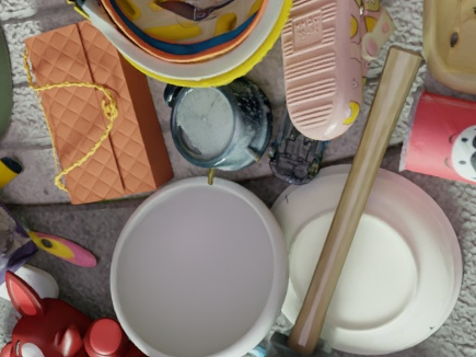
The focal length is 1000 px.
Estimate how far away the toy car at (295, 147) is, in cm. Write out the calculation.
Opposite edges: (283, 110), (301, 184)
True size ~ 6.9 cm
Size in the image = sqrt((301 - 283)**2 + (184 - 110)**2) = 76 px
Depth = focal length * true size / size in the image = 1000 * 6.9 / 76 = 90.8 cm
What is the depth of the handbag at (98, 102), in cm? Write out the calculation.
Opposite edges: (71, 24), (117, 199)
True size ~ 17.7 cm
Size in the image = sqrt((117 - 71)**2 + (199 - 24)**2) = 181 px
Depth = focal length * true size / size in the image = 1000 * 17.7 / 181 = 97.8 cm
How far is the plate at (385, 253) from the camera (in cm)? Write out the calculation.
Opposite edges: (345, 164), (346, 353)
True size ~ 17.1 cm
Size in the image = sqrt((346 - 345)**2 + (353 - 164)**2) = 189 px
Depth = focal length * true size / size in the image = 1000 * 17.1 / 189 = 90.5 cm
